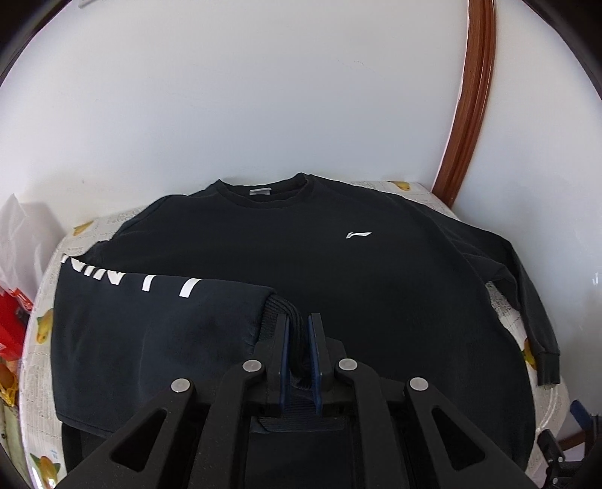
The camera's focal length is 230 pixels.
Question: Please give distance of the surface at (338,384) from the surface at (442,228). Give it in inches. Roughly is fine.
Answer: 15 in

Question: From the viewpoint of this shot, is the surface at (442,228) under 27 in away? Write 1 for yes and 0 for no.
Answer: 1

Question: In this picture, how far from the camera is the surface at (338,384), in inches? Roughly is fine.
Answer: 3 in

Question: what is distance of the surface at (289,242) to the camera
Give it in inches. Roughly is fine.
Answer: 12 in

